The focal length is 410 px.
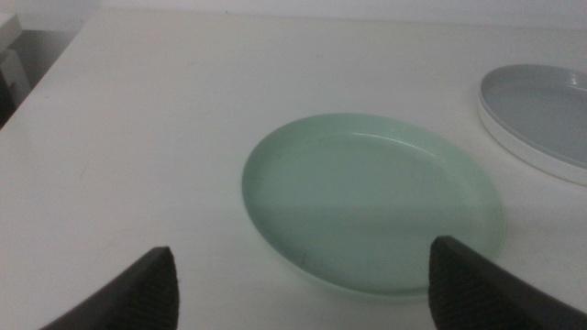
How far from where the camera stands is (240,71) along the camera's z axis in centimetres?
45.7

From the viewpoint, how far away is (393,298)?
23.4 centimetres

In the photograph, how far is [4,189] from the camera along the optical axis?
0.296m

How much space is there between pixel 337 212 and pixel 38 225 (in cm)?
19.8

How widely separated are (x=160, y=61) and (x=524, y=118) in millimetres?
383

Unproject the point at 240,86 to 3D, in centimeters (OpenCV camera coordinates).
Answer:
(-5.9, -8.3, 42.9)

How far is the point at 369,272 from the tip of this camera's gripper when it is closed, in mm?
146

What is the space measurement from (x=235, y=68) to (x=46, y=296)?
302mm

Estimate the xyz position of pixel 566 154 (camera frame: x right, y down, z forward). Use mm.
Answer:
(234, -11, 364)

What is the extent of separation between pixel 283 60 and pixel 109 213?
0.278 m

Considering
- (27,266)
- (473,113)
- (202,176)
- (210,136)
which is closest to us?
(27,266)

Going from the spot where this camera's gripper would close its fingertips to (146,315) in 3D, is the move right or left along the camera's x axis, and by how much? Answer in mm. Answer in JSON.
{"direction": "left", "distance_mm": 38}

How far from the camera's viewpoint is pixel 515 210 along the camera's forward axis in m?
0.309

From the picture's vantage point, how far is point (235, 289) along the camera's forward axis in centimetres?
24.2

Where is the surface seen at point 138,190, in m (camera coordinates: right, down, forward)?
(-0.116, 0.017, 0.302)

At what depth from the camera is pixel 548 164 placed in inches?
13.37

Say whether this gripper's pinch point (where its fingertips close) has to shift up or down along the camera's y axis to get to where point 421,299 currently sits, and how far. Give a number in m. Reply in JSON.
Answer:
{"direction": "down", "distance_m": 0.048}

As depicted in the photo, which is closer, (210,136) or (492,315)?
(492,315)

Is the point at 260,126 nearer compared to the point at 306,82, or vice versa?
the point at 260,126

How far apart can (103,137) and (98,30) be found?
23.9cm

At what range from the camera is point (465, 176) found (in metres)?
0.321

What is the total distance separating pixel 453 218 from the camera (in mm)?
296

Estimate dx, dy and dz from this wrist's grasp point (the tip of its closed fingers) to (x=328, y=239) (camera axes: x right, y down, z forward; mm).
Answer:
(17, 19, 155)

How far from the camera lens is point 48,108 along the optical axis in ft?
1.236

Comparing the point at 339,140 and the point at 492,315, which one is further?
the point at 339,140

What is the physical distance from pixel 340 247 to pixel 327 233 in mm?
14

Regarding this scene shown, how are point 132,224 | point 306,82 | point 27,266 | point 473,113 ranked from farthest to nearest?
1. point 306,82
2. point 473,113
3. point 132,224
4. point 27,266
